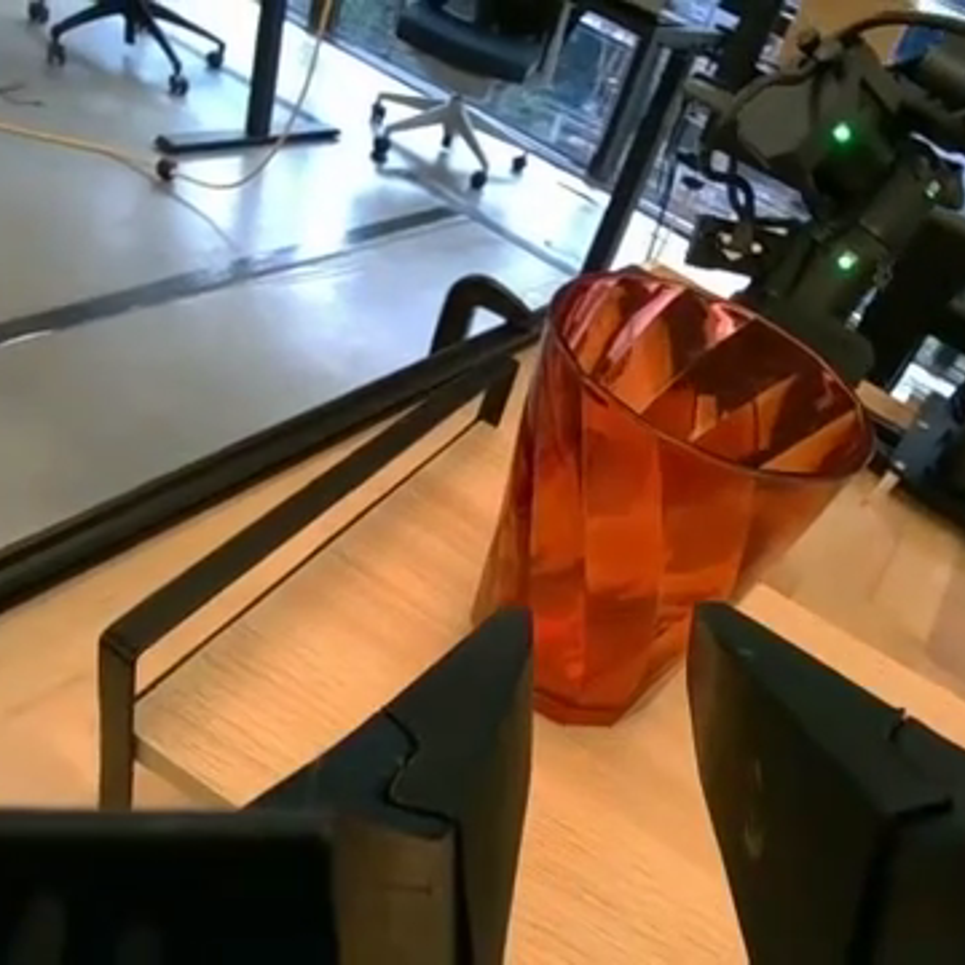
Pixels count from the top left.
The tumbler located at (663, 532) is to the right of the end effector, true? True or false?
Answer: True
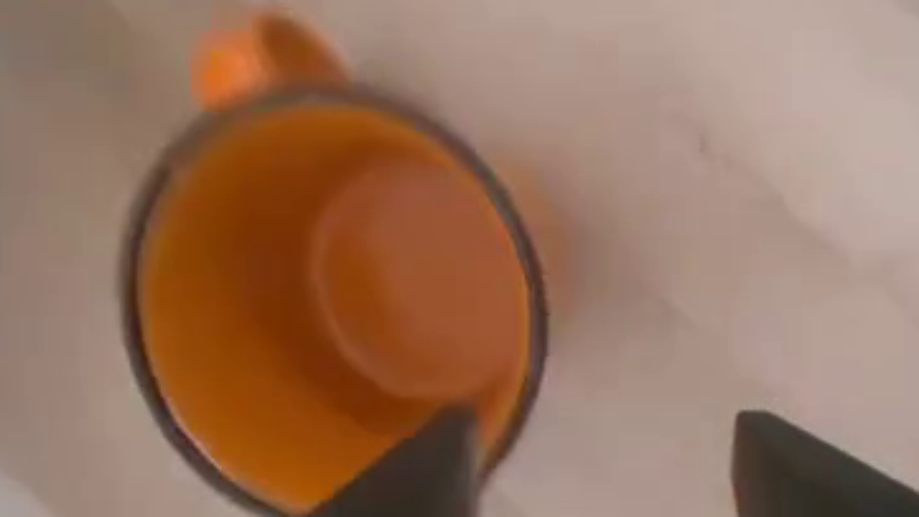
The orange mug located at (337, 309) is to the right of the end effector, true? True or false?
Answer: False
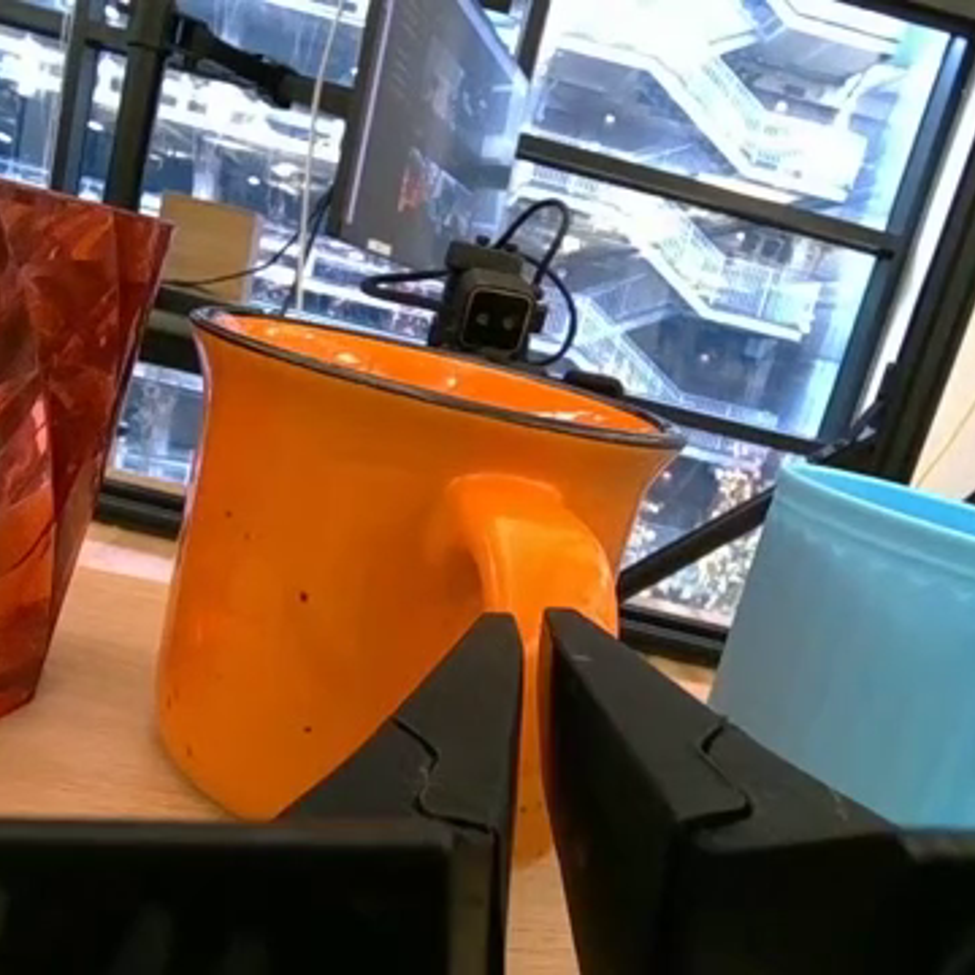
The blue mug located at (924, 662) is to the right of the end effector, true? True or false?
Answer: True
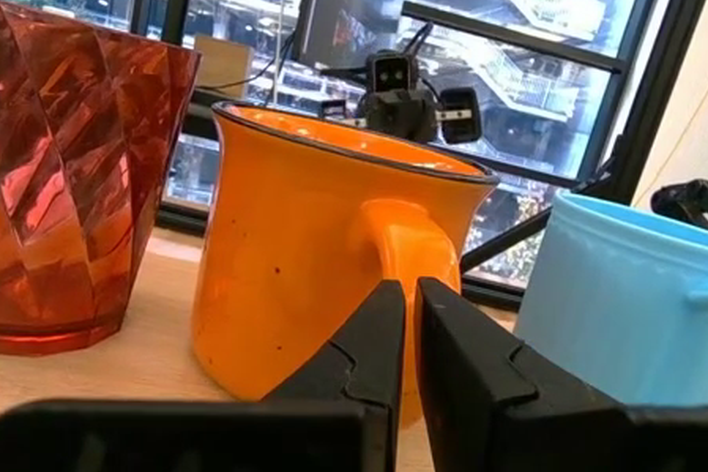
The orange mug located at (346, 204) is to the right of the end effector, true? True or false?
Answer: False
